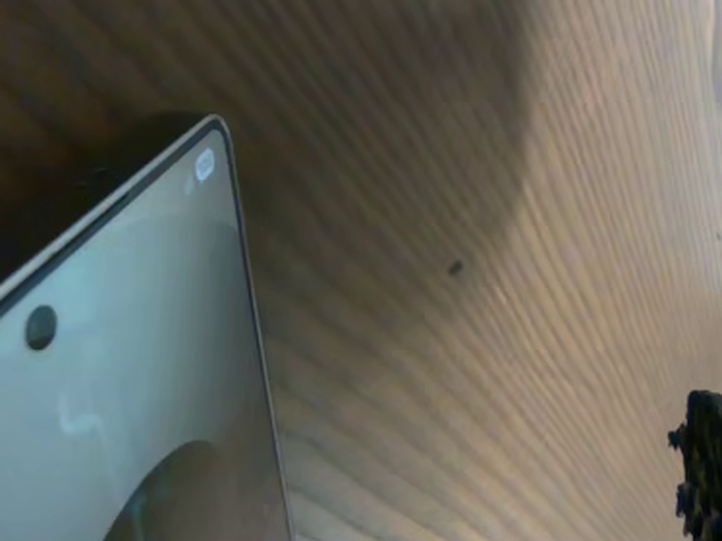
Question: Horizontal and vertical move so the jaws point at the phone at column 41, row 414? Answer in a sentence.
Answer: To aim the arm at the phone at column 41, row 414, jog it 37 mm left and 26 mm up.

